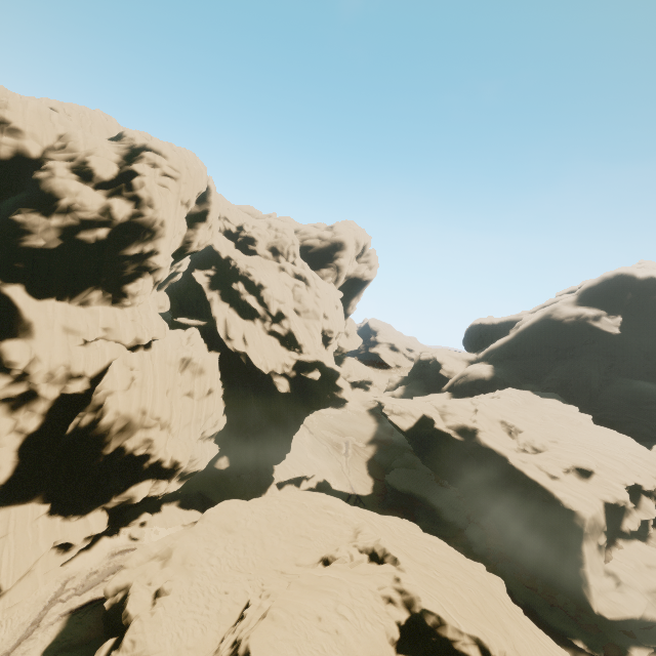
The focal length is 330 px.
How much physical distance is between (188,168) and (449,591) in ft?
135

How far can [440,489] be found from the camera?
176 ft

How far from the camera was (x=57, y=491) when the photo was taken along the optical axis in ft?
86.9

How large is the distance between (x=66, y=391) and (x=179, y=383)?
1028 cm

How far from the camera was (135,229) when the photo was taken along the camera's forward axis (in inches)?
1172

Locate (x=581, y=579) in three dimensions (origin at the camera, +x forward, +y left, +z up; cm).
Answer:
(3130, -2421, -2401)

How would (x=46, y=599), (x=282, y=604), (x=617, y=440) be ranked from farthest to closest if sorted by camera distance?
(x=617, y=440)
(x=46, y=599)
(x=282, y=604)

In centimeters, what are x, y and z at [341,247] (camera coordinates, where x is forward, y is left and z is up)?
(7794, -329, 1912)

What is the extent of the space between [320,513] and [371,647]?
527 inches

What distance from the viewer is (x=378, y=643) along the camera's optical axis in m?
13.3

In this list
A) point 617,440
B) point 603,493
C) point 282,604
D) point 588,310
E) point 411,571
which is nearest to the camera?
point 282,604

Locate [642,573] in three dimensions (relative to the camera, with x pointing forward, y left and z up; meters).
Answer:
(31.69, -30.35, -23.72)

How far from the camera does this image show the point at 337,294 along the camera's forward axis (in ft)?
233

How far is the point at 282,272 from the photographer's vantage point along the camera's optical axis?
58812 mm

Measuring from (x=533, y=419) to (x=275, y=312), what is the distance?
1651 inches

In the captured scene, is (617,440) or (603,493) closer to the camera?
(603,493)

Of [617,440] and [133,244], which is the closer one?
[133,244]

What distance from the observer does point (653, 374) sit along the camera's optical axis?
61781 millimetres

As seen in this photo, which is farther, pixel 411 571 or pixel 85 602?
pixel 85 602

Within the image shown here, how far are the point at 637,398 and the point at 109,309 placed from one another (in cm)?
7990

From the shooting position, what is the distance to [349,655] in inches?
497

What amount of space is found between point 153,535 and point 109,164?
36.1 meters

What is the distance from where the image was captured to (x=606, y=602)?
29.9m
